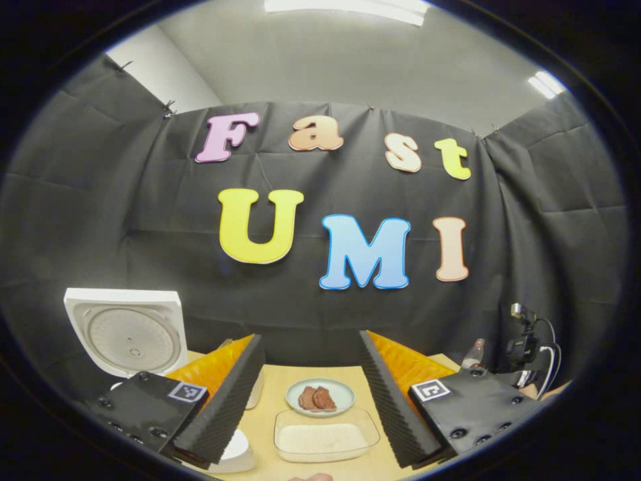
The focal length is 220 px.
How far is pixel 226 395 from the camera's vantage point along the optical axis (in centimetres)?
6.5

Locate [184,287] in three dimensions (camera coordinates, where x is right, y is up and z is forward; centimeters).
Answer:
(-56.6, -22.4, 74.0)

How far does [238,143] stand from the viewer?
868 millimetres

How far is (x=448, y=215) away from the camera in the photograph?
0.809 m

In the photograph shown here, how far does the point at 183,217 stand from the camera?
30.64 inches

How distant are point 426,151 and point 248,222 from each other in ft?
2.951

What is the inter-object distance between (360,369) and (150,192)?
131.0 centimetres

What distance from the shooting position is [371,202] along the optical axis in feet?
2.695

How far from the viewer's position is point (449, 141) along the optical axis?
85.9cm

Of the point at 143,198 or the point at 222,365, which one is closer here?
the point at 222,365

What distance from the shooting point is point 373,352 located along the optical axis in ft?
0.373

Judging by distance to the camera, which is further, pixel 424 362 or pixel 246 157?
pixel 246 157

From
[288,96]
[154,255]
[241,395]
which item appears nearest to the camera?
[241,395]

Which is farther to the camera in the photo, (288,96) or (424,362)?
(288,96)

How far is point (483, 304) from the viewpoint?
0.665m

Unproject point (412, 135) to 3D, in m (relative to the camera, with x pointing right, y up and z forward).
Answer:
(0.467, 0.591, 0.869)

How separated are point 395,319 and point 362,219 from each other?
1.552 ft

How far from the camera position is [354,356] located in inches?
29.98

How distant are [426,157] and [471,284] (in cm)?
68.8

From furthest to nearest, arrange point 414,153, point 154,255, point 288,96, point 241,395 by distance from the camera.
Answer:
point 288,96 → point 414,153 → point 154,255 → point 241,395

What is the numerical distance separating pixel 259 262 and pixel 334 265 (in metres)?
0.284

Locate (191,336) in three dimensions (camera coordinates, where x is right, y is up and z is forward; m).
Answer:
(-0.562, -0.481, 0.722)

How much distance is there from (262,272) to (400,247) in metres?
0.542
